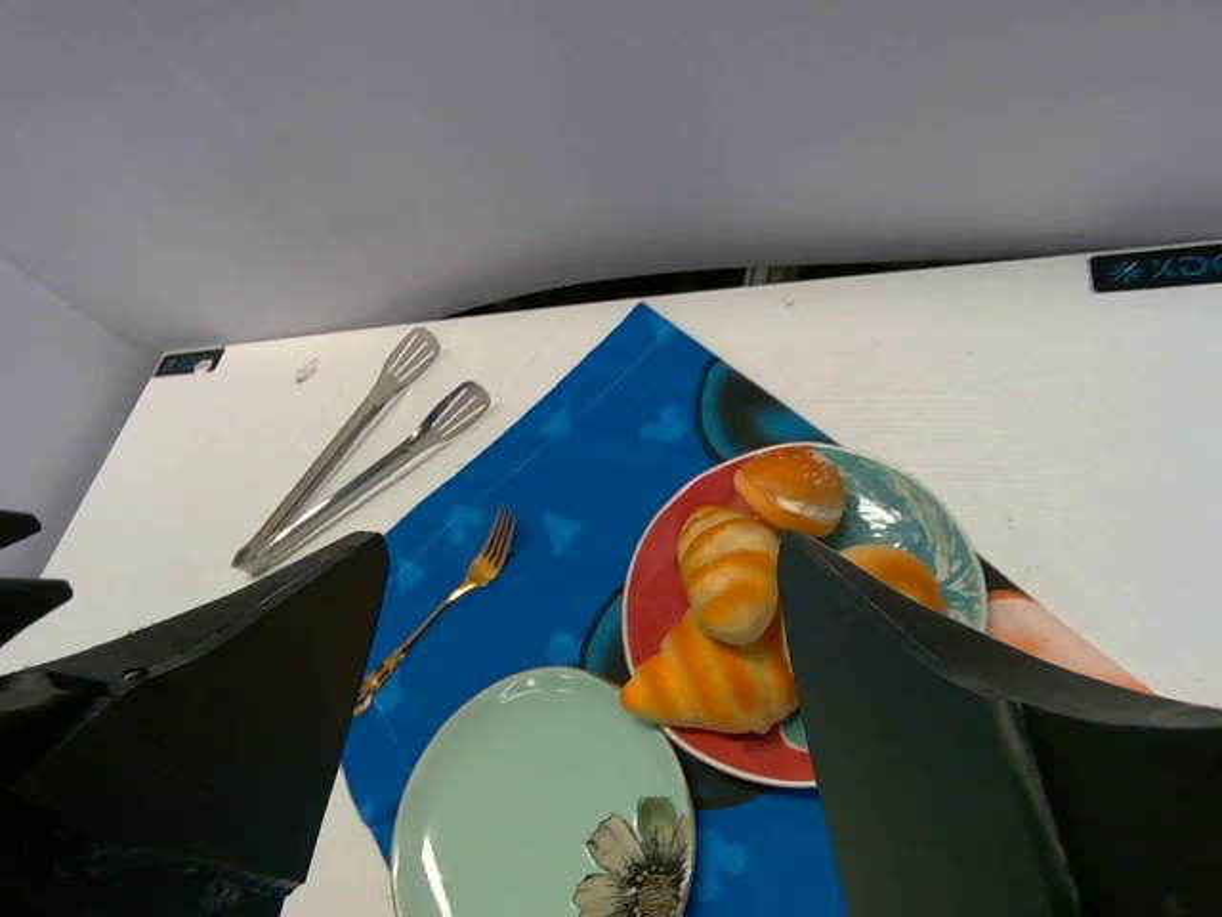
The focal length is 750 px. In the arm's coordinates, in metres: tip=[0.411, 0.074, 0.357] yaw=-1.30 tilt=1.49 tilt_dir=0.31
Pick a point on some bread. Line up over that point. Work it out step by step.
Bread: pixel (791, 486)
Where the gripper would land: (821, 822)
Offset right in the image: about 0.019 m, after correcting for the viewing angle (in raw pixels, the point is left of the landing spot)
Offset up in the image: about 0.164 m
Image right, in the arm's axes = (cos(yaw), sin(yaw)) = (cos(-1.30), sin(-1.30)) = (0.267, -0.964)
Image up, in the arm's axes = (-sin(yaw), cos(yaw)) = (0.964, 0.267)
Move = offset right * image right + offset up * image up = 0.019 * (0.267, -0.964) + 0.164 * (0.964, 0.267) = (0.163, 0.025) m
New position = tip + move = (0.411, 0.074) + (0.163, 0.025) = (0.574, 0.099) m
Distance to move = sqrt(0.163^2 + 0.025^2) = 0.165 m
Lined up to begin with (within 0.02 m)? 0.165 >= 0.02, so no
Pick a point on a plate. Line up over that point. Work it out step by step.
Plate: pixel (545, 803)
Where the gripper would land: (821, 822)
Offset right in the image: about -0.167 m
Offset up in the image: about 0.018 m
Image right, in the arm's axes = (cos(yaw), sin(yaw)) = (cos(-1.30), sin(-1.30)) = (0.267, -0.964)
Image up, in the arm's axes = (-sin(yaw), cos(yaw)) = (0.964, 0.267)
Move = offset right * image right + offset up * image up = -0.167 * (0.267, -0.964) + 0.018 * (0.964, 0.267) = (-0.027, 0.166) m
New position = tip + move = (0.411, 0.074) + (-0.027, 0.166) = (0.384, 0.240) m
Distance to move = sqrt((-0.027)^2 + 0.166^2) = 0.168 m
Lined up to begin with (within 0.02 m)? 0.168 >= 0.02, so no
